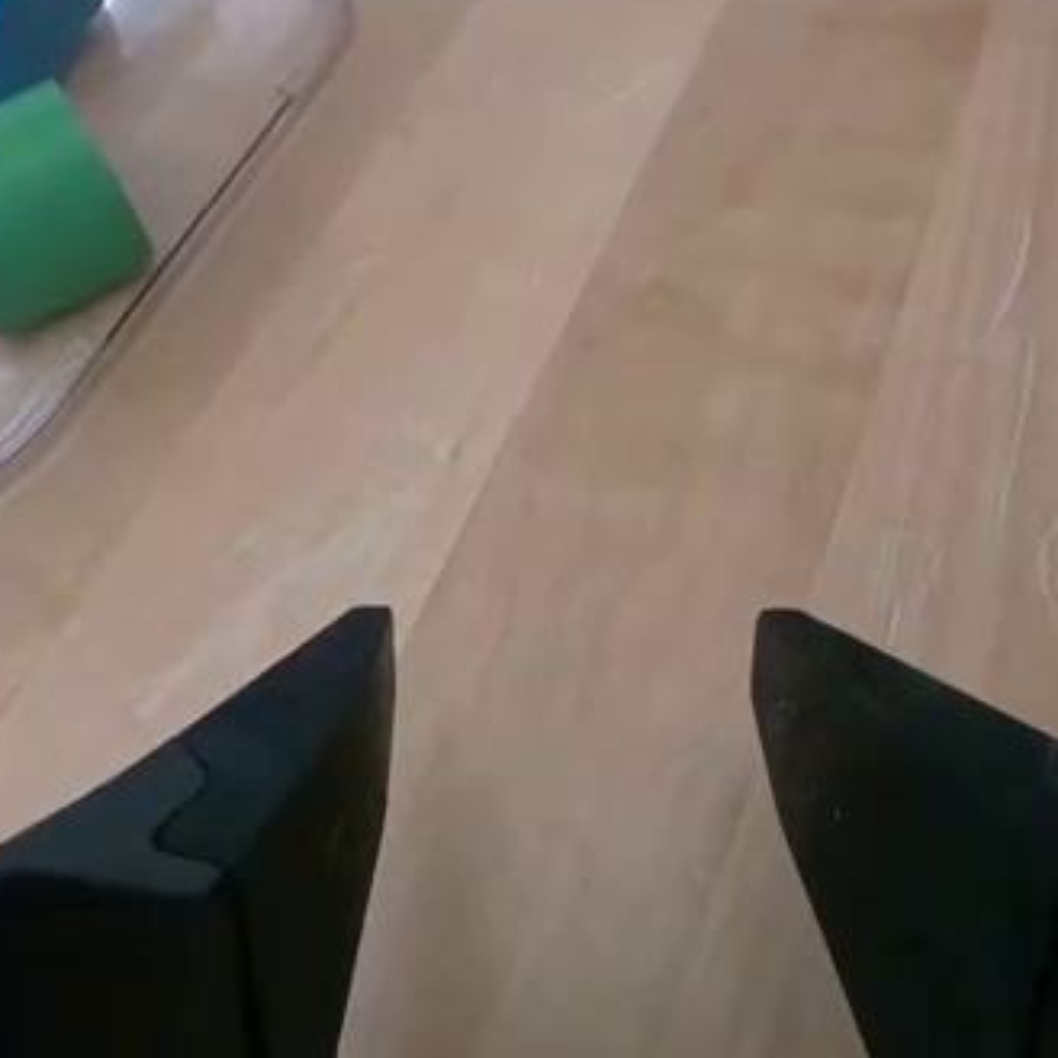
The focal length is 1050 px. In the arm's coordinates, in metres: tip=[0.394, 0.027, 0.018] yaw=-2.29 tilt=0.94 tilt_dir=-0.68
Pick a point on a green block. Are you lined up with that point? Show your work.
Green block: pixel (4, 184)
Spot straight below the gripper: (567, 746)
Offset right in the image ≈ -0.082 m
Offset up in the image ≈ 0.083 m
Image right, in the arm's axes = (cos(yaw), sin(yaw)) = (cos(-2.29), sin(-2.29)) = (-0.659, -0.752)
Image up, in the arm's axes = (-sin(yaw), cos(yaw)) = (0.752, -0.659)
Move = offset right × image right + offset up × image up = -0.082 × (-0.659, -0.752) + 0.083 × (0.752, -0.659) = (0.116, 0.007) m
Target = tip + move = (0.394, 0.027) + (0.116, 0.007) = (0.510, 0.034) m
Distance to move = √(0.116² + 0.007²) = 0.116 m
Lined up (within 0.02 m)? 0.116 ≥ 0.02, so no
